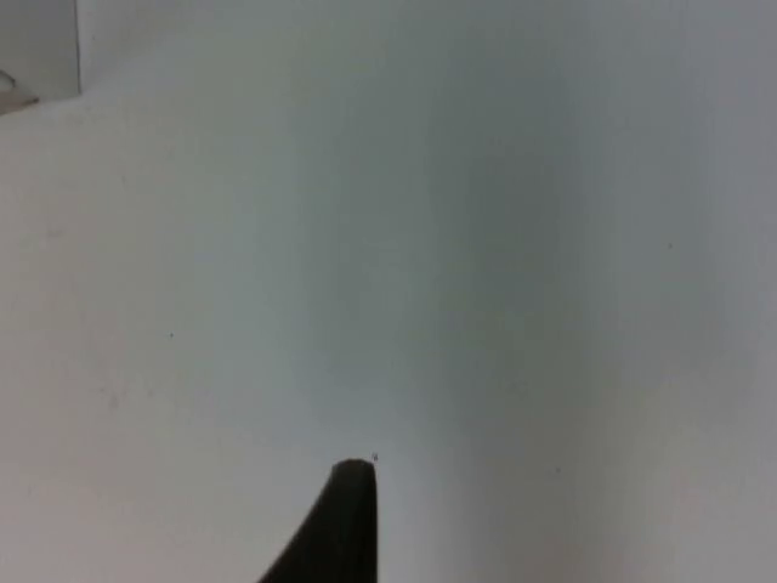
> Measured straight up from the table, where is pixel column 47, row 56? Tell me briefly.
Relative to the table, the height of pixel column 47, row 56 is 3 cm.
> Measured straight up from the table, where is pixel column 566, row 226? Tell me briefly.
Relative to the table, the height of pixel column 566, row 226 is 0 cm.
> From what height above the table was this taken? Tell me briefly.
The lens's height over the table is 30 cm.
